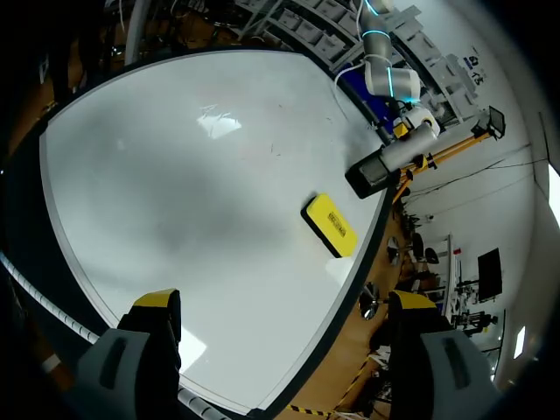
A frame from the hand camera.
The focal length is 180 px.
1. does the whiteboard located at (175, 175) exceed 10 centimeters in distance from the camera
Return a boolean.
true
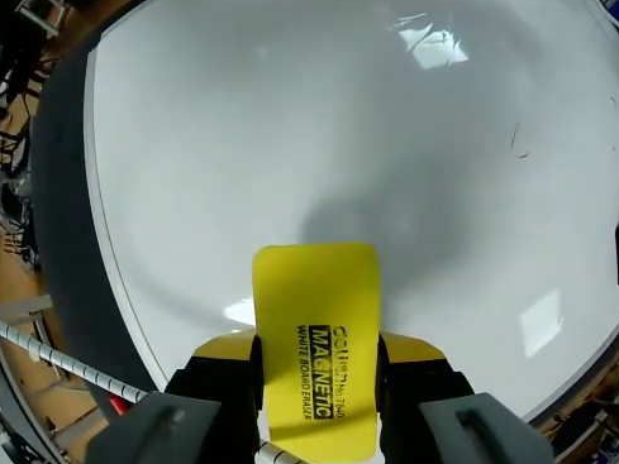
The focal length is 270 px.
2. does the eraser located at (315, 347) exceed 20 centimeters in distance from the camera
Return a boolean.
false
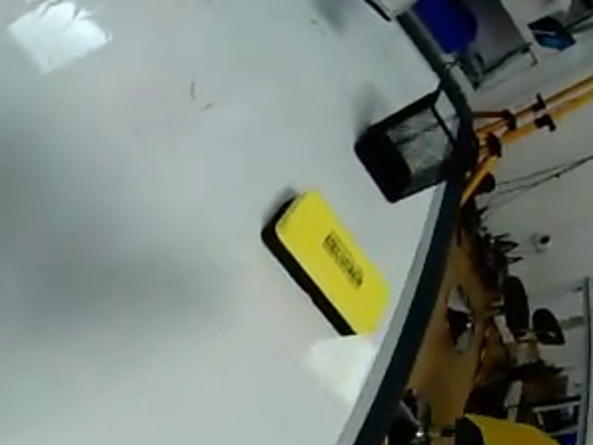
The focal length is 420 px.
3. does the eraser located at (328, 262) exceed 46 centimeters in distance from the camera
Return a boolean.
false
